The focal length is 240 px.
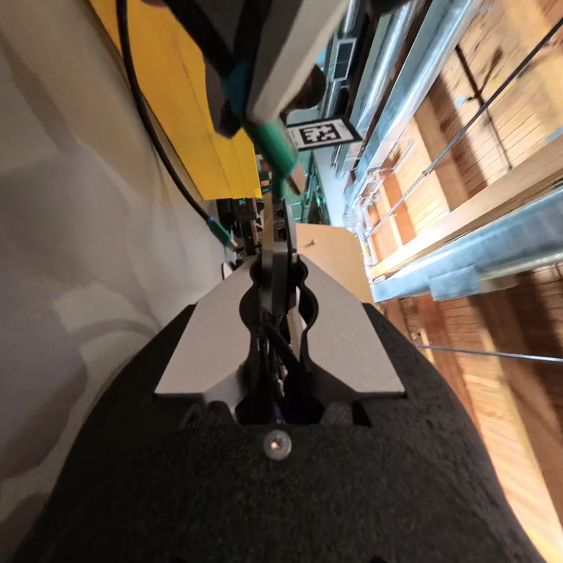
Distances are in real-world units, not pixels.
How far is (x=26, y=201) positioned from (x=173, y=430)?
0.11 metres

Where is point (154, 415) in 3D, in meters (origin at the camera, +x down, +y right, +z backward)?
(0.033, -0.031, -0.058)

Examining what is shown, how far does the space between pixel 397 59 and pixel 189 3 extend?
4807mm

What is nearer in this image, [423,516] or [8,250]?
[423,516]

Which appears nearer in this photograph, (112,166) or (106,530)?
(106,530)

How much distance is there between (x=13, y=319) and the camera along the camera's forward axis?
0.09 m

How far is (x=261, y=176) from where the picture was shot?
1333 mm

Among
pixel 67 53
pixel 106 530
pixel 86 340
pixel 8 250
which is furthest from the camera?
pixel 67 53

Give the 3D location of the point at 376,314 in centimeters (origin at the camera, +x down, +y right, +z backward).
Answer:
(1.2, 3.6, -8.9)

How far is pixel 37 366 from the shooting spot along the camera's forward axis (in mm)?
90

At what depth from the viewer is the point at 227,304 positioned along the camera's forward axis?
0.311 feet

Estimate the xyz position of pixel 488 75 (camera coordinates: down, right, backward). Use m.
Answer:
(-2.229, 2.242, -2.556)

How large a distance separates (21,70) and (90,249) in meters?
0.08

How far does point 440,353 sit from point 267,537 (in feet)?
15.79

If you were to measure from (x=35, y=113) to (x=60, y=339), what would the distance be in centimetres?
10.6

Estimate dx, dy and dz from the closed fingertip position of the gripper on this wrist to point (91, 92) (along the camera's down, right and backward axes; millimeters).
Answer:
(-110, -125, -4)

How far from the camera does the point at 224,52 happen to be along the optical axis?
7.4cm

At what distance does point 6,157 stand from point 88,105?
87mm

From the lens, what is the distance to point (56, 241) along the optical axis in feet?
0.36

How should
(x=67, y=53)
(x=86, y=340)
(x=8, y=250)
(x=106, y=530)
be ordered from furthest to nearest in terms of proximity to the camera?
(x=67, y=53) > (x=86, y=340) > (x=8, y=250) > (x=106, y=530)

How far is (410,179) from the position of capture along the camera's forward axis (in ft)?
13.69

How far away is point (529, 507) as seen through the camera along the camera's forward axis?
299.7 centimetres

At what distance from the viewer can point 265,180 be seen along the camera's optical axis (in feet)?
4.49

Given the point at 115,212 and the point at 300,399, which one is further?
the point at 115,212

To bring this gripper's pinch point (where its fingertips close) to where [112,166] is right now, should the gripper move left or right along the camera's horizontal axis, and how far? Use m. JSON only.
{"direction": "left", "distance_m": 0.117}

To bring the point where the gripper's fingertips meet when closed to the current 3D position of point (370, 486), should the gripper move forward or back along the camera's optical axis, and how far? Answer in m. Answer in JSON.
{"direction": "back", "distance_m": 0.109}

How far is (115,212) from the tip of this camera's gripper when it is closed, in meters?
0.11
